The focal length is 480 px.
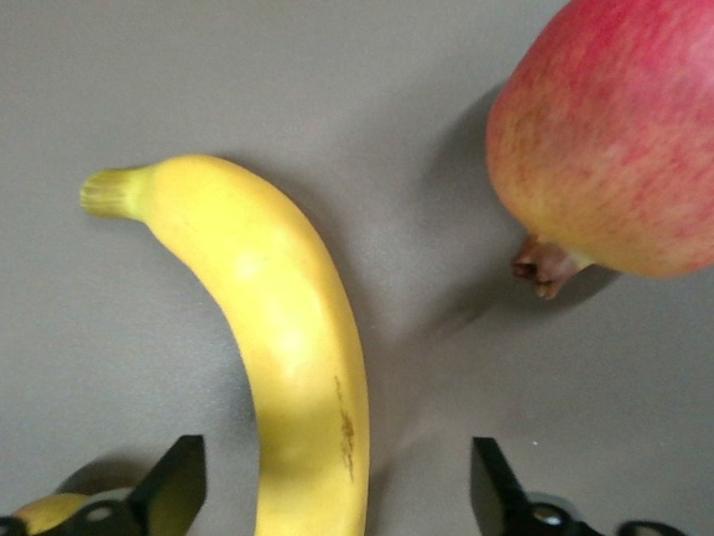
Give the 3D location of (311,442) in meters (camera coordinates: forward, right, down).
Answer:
(0.140, -0.013, 0.051)

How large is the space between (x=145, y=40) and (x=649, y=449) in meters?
0.236

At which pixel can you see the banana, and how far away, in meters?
(296, 353), 0.139 meters

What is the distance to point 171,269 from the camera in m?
0.185

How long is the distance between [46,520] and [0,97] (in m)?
0.158

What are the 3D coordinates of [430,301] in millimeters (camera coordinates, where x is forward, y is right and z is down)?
(172, 26, 12)

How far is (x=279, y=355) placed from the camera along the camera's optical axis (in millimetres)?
140

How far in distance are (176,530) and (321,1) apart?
0.573ft

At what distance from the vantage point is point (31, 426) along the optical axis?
196 millimetres

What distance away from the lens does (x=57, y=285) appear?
192mm

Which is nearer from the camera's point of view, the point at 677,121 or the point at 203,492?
the point at 677,121

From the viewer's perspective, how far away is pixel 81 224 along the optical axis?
189 millimetres

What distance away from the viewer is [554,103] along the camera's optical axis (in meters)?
0.105

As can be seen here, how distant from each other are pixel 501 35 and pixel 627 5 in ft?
0.229

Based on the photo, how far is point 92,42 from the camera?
0.184m

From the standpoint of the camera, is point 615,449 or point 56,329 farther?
point 56,329

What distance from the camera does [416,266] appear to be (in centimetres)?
17.2

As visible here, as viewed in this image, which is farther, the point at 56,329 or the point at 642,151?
the point at 56,329
